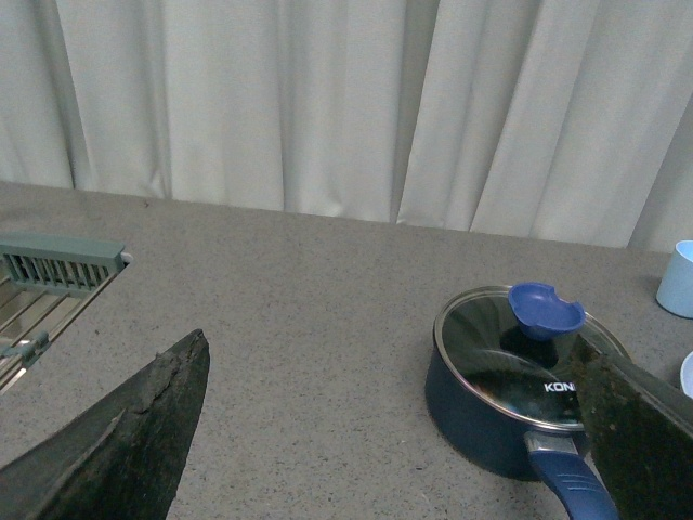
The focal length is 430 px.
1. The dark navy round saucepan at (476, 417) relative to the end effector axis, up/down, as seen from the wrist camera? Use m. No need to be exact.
Estimate: 0.21 m down.
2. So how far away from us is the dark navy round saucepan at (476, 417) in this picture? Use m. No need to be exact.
It's about 0.34 m away.
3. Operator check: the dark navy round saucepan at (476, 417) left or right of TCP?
right
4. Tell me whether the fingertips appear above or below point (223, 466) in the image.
The fingertips appear above point (223, 466) in the image.
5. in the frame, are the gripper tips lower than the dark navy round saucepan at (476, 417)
No.
